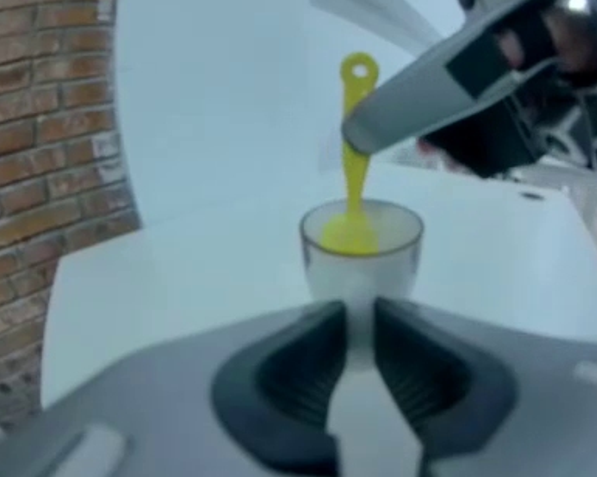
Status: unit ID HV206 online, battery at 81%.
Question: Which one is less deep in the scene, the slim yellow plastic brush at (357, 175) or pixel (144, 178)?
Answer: the slim yellow plastic brush at (357, 175)

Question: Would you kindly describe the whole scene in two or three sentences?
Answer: A clear cup stands on a white surface, with a yellow utensil that has a hole in its handle resting inside it. A grey and black robotic arm reaches in from the upper right to the utensil, while the dark jaws of another gripper fill the bottom of the view. A brick wall is visible on the left, beside a plain white backdrop.

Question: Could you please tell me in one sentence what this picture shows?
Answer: A robotic arm holds a yellow plastic utensil in a clear cup on a white table, seen from just behind another gripper.

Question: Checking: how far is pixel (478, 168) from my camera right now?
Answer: 0.109 metres

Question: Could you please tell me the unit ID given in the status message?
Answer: The unit ID is HV206.

